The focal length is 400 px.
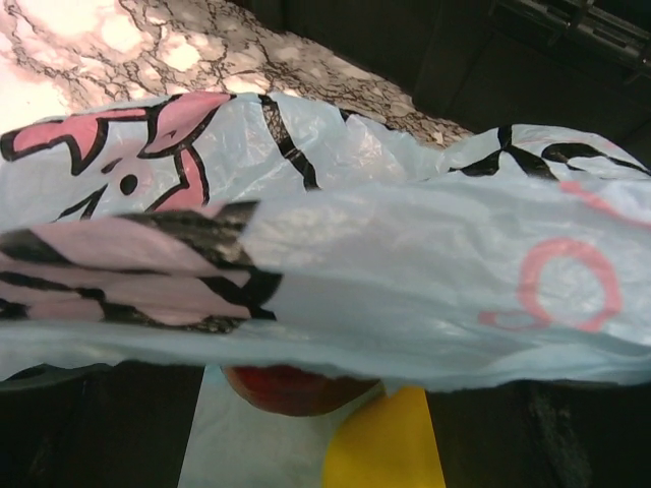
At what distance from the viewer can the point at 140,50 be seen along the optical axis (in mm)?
256

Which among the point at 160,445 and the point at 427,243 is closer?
the point at 427,243

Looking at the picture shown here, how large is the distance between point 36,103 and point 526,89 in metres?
0.277

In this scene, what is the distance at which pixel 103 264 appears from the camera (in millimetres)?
61

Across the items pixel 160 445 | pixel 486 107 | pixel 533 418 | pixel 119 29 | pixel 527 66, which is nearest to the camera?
pixel 533 418

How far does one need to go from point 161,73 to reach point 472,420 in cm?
26.1

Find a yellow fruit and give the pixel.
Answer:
(387,447)

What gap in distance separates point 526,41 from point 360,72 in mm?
121

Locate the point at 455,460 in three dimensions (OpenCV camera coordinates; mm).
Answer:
(28, 48, 88)

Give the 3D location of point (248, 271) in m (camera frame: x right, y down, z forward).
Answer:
(-0.012, 0.004, 0.062)

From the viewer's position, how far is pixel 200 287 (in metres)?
0.064

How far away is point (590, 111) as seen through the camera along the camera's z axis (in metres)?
0.177

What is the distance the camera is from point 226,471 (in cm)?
18.0

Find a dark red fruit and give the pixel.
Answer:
(296, 388)

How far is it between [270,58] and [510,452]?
10.16 inches

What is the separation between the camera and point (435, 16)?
0.607 feet

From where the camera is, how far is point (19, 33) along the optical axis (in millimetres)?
256

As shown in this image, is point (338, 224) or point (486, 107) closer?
point (338, 224)

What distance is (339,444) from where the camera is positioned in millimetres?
180
